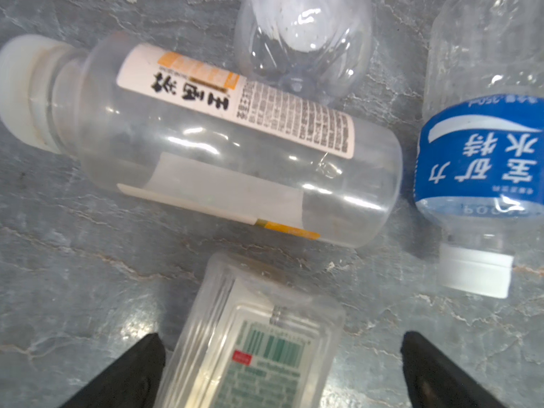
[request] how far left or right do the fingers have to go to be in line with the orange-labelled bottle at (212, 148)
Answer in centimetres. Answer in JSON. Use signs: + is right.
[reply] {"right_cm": -2.2}
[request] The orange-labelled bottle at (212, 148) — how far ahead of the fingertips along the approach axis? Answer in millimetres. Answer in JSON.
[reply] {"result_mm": 24}
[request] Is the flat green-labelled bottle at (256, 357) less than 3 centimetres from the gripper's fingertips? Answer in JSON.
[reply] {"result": true}
